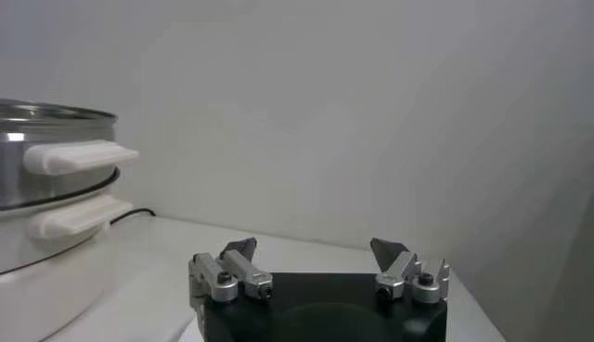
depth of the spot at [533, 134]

Roughly 52.5cm

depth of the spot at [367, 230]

Roughly 59.5cm

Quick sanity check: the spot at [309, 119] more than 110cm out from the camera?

No

